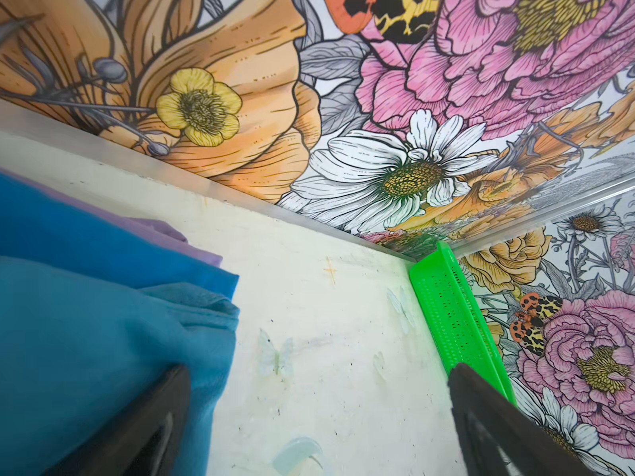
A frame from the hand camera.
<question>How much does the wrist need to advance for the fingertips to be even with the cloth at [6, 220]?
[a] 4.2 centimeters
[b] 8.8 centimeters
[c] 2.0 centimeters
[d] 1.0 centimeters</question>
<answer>[c]</answer>
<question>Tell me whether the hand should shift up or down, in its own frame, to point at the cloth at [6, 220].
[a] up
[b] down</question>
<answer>[a]</answer>
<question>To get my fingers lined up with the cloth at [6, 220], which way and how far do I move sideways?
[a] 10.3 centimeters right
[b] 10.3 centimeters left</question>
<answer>[b]</answer>
